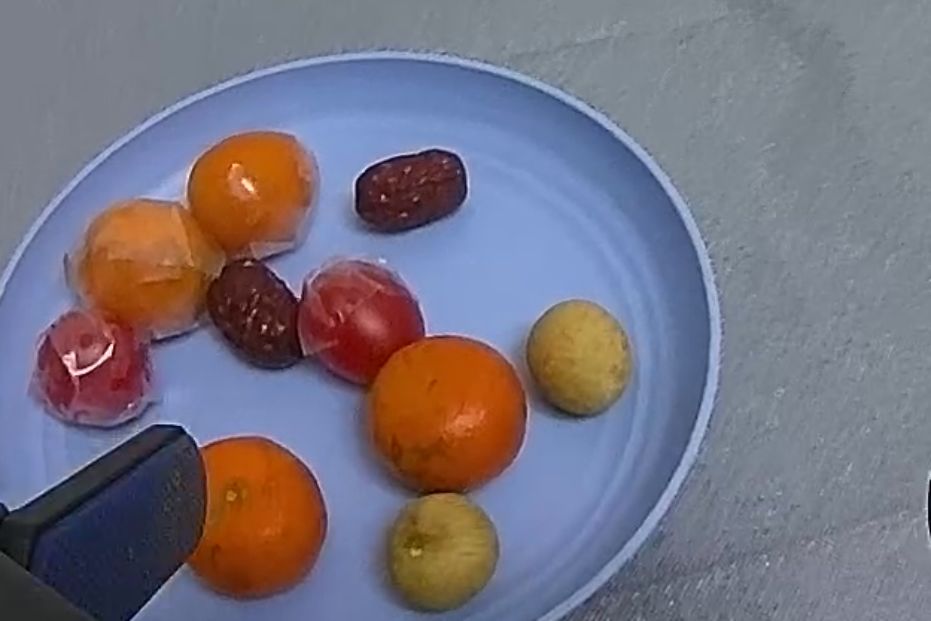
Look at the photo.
- Which way would a fan aimed from the red fruit at [359, 313] at the small yellow speckled round fruit at [575, 347] push the air, left or right as seen by the camera?
= right
- If the red fruit at [359, 313] were nudged slightly rightward in the image, would it get farther sideways from the small yellow speckled round fruit at [575, 347]?
= no
